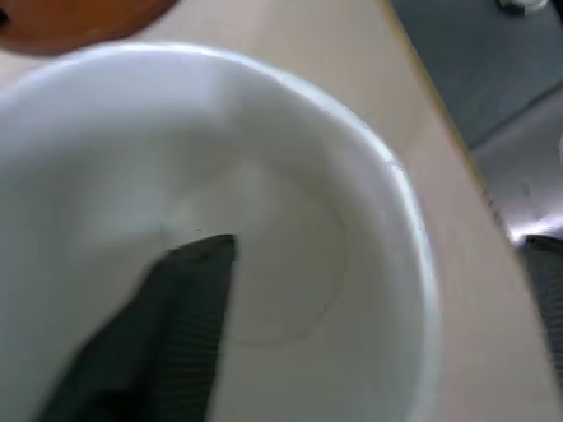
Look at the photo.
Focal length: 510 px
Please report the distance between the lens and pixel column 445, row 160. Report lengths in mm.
167 millimetres
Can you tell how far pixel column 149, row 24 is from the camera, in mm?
184 millimetres
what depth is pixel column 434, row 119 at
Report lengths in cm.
16.8 centimetres
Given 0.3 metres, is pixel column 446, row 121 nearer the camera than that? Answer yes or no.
yes
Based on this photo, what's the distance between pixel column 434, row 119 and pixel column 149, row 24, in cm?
10.7 centimetres
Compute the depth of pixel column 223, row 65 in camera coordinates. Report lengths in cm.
8.8 centimetres
